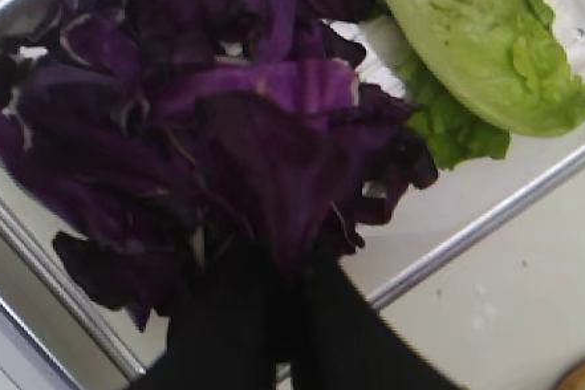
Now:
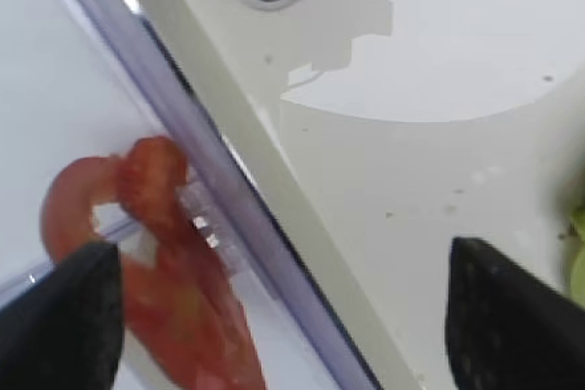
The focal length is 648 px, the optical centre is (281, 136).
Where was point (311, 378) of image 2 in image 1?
out of view
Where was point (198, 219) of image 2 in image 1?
out of view
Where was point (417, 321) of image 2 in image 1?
out of view
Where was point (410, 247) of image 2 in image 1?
out of view
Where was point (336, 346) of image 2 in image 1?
out of view
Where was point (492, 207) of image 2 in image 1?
out of view
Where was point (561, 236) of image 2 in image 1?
out of view
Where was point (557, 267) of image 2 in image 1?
out of view
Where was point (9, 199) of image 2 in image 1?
out of view
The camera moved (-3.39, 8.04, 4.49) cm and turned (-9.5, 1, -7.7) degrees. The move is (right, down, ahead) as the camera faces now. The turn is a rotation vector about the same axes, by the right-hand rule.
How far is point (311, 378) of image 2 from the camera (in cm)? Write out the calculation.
Match in image 1: out of view, so can't triangulate
Estimated depth ≈ 25.3 cm
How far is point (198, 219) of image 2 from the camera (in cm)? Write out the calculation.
Match in image 1: out of view, so can't triangulate
Estimated depth ≈ 22.0 cm
